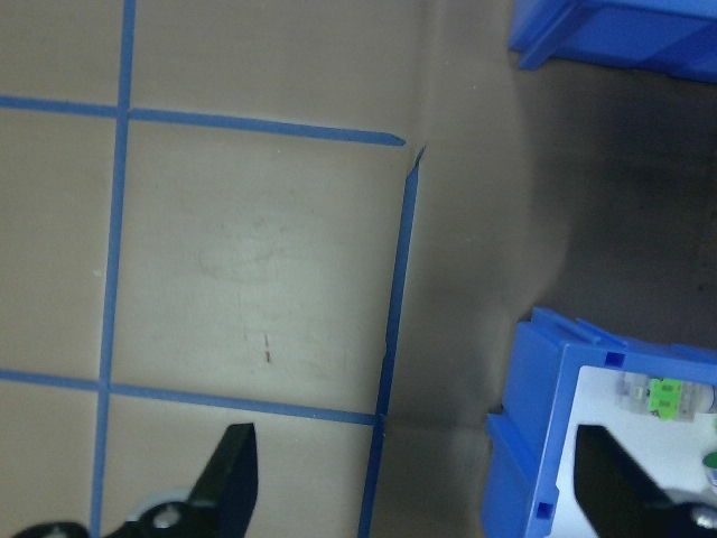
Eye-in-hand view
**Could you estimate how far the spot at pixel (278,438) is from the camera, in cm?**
44.0

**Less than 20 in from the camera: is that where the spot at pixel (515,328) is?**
Yes.

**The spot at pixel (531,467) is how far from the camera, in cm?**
32.1

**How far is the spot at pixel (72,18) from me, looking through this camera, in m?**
0.416

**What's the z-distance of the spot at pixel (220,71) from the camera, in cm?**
41.6

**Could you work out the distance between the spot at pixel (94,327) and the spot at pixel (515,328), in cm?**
35.1

